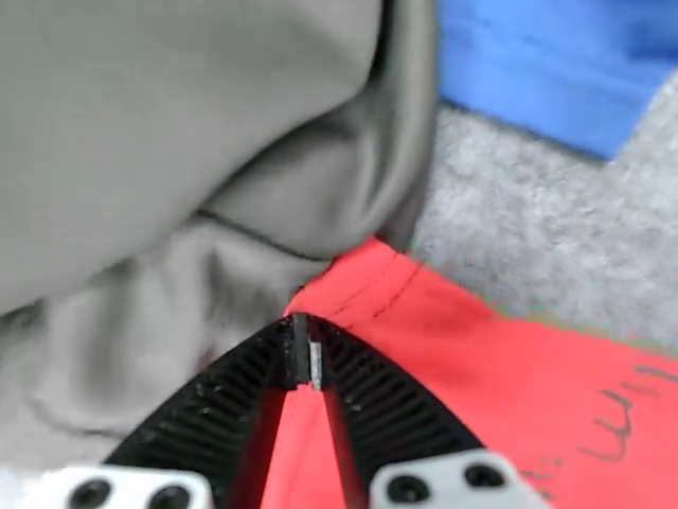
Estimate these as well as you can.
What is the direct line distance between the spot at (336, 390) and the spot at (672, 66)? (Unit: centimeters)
10.8cm

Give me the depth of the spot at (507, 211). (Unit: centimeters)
12.5cm

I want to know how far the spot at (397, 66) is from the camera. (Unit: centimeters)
11.3cm

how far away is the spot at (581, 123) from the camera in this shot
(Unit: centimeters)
11.4cm

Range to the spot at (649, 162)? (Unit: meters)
0.119m

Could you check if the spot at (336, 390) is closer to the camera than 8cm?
Nope

